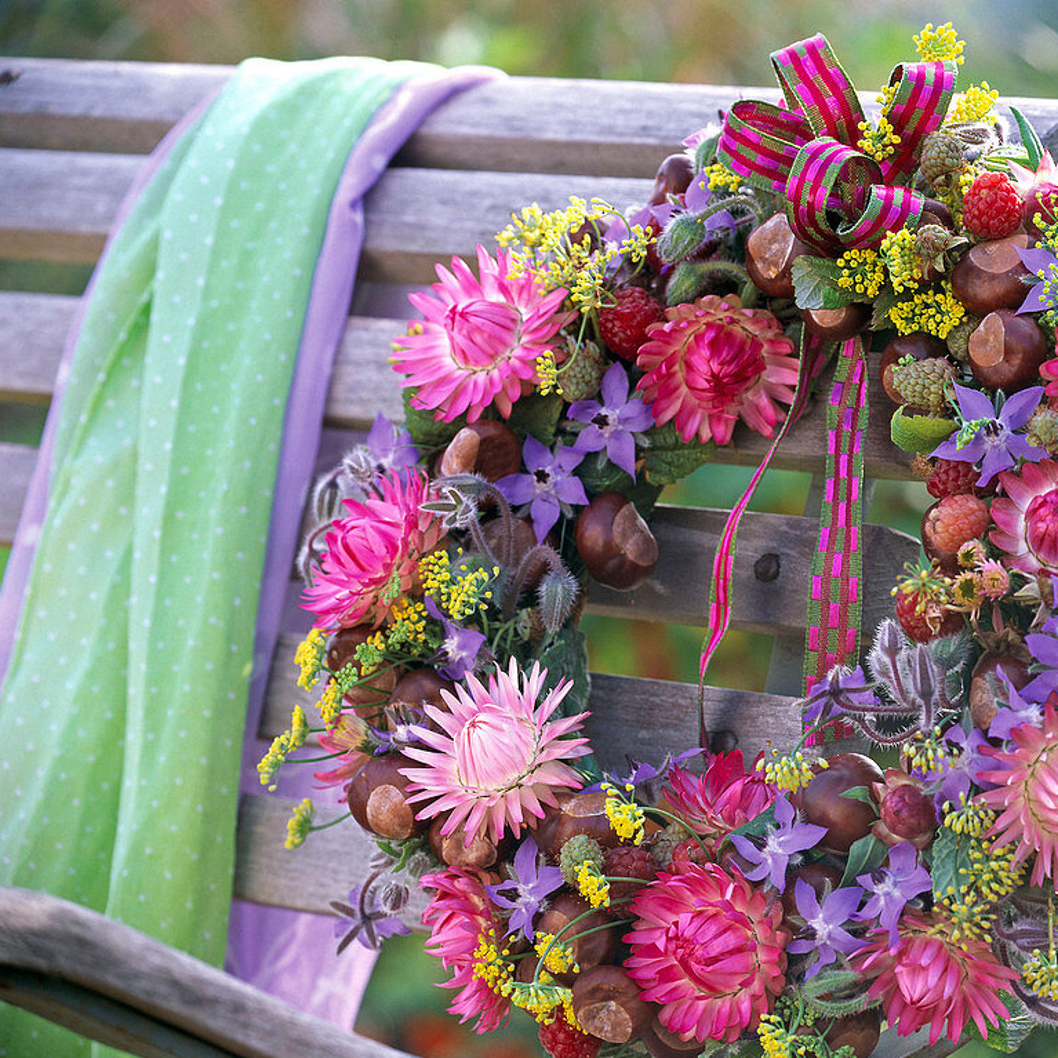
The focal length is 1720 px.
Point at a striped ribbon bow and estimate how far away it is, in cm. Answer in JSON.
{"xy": [826, 224], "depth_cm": 61.2}
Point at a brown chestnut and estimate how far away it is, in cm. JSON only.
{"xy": [837, 806], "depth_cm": 60.1}
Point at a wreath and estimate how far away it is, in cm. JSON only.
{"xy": [952, 677], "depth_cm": 59.9}
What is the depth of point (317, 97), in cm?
86.2
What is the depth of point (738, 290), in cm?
67.3
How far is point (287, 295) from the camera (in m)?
0.81
